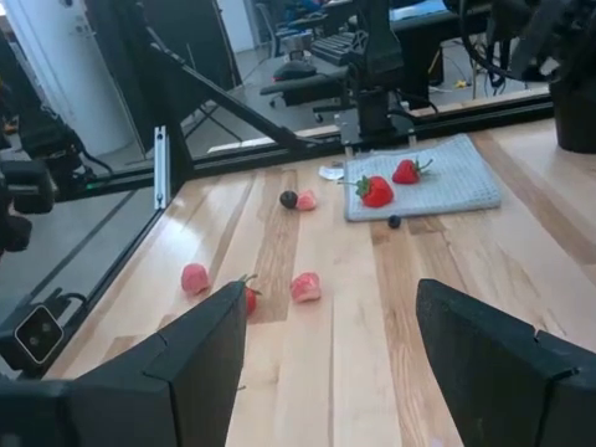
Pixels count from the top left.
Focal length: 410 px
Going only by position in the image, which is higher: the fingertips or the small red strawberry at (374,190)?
The small red strawberry at (374,190).
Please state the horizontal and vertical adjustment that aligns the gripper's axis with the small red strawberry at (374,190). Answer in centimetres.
right by 8.6; down by 7.8
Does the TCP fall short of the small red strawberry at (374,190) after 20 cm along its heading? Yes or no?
Yes.
